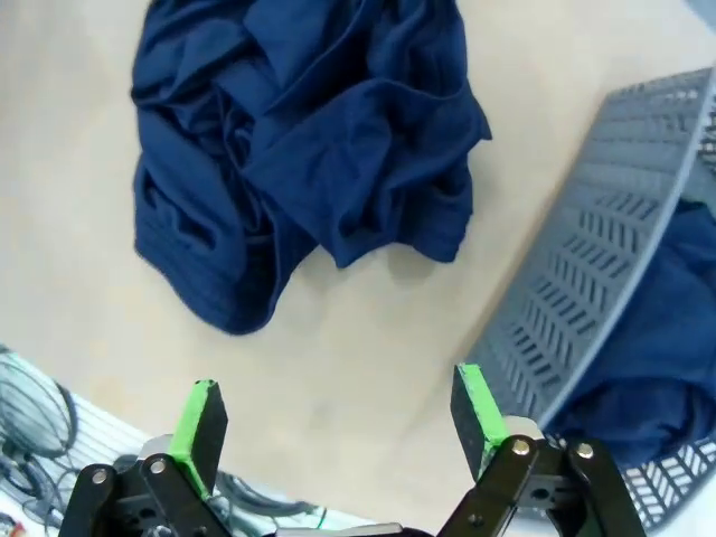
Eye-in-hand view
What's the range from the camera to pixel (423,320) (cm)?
about 30.6 cm

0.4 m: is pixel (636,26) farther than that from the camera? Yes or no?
no

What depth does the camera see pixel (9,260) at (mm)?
about 296 mm

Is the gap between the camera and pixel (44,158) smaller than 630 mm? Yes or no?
yes

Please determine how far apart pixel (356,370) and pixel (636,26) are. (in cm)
about 36.9 cm

